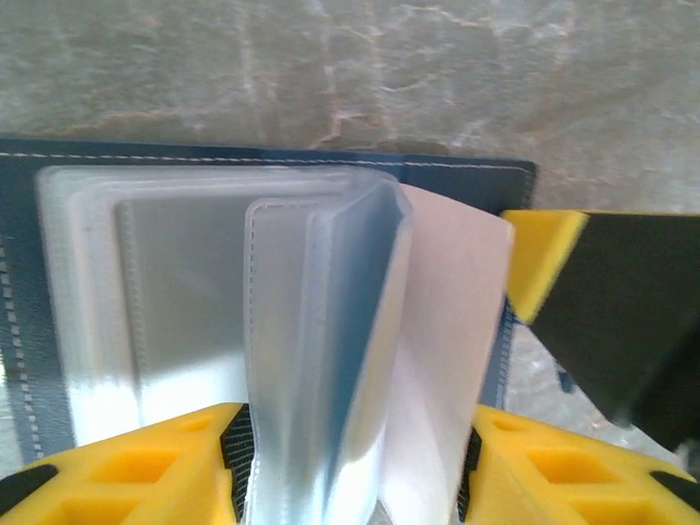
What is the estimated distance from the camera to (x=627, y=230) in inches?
4.17

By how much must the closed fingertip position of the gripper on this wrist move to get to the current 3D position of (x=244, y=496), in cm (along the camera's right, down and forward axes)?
(-2.2, 1.4, -0.4)

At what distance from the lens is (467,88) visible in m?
0.132

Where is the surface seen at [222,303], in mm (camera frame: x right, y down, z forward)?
(-33, 11, 117)

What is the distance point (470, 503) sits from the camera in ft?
0.259

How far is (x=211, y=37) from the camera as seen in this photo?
98 millimetres

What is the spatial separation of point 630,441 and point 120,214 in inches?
11.85

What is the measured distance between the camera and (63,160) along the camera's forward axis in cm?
9.3

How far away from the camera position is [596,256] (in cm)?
11.1

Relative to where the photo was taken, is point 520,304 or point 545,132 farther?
point 545,132

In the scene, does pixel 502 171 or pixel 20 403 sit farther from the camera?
pixel 502 171

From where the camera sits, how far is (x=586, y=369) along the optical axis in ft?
0.373

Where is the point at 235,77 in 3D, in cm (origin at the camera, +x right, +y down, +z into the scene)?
(-2.6, -4.5, 10.3)

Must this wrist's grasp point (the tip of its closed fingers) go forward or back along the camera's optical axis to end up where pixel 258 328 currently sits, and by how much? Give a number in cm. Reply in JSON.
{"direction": "forward", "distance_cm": 1.8}

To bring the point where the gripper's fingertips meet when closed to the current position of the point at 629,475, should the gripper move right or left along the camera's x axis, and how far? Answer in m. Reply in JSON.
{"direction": "right", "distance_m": 0.040}

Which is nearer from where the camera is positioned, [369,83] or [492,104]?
[369,83]

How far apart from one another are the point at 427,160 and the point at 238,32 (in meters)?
0.064

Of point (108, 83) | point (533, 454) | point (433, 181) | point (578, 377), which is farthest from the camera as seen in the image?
point (433, 181)

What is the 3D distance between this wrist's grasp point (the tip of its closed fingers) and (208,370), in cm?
4.8

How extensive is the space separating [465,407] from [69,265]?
0.306 feet

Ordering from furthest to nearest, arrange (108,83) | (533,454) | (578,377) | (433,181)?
1. (433,181)
2. (578,377)
3. (108,83)
4. (533,454)

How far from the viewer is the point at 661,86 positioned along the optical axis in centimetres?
17.2

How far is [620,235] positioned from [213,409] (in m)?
0.104

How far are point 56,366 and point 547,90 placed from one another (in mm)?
170

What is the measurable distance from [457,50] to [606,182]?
0.094m

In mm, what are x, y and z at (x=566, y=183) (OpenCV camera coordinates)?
(86, -31, 165)

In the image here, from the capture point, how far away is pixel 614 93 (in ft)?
0.529
